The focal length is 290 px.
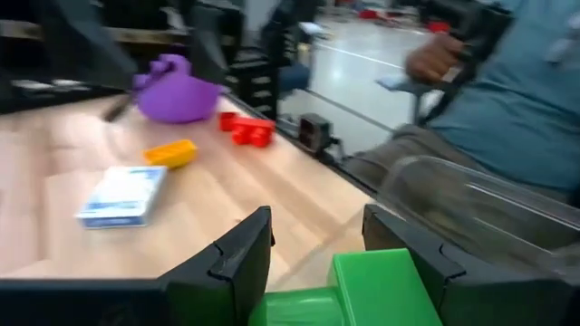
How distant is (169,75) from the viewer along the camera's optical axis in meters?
0.444

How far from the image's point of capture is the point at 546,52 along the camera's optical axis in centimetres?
56.9

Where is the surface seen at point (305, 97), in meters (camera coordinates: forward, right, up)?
(3.044, 0.137, 0.710)

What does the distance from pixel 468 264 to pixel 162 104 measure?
500 mm

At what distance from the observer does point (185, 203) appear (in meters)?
0.342

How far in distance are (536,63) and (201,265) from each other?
0.770m

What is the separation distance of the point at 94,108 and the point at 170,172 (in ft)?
1.005

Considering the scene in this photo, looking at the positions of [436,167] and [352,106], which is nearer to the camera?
[436,167]

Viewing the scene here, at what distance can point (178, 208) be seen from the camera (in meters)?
0.334

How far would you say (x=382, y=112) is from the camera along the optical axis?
2.767 meters

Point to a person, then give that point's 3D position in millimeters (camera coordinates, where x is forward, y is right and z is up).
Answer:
(507, 100), at (640, 475, 143)

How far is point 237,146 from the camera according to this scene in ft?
1.501

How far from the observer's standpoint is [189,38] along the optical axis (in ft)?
0.817

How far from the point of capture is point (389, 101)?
2993 mm

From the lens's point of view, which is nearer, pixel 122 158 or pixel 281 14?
pixel 122 158

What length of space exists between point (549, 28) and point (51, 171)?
89.2 cm

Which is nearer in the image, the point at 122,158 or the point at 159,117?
the point at 122,158

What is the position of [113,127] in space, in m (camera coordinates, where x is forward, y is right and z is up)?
(0.498, -0.306, 0.066)
